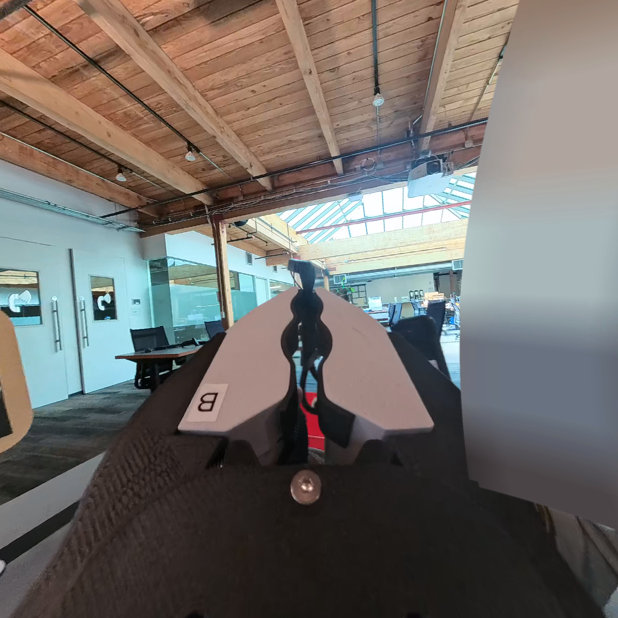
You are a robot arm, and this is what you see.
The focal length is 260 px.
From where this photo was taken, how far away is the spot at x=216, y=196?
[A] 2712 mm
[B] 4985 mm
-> B
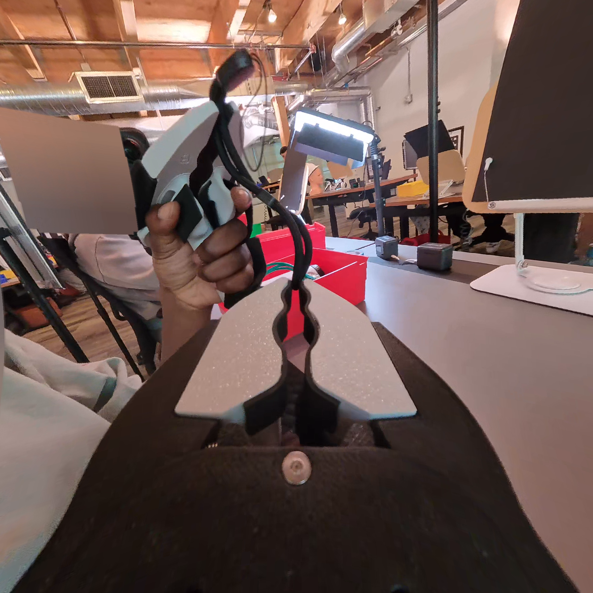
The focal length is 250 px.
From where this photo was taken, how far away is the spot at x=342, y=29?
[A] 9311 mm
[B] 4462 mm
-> B
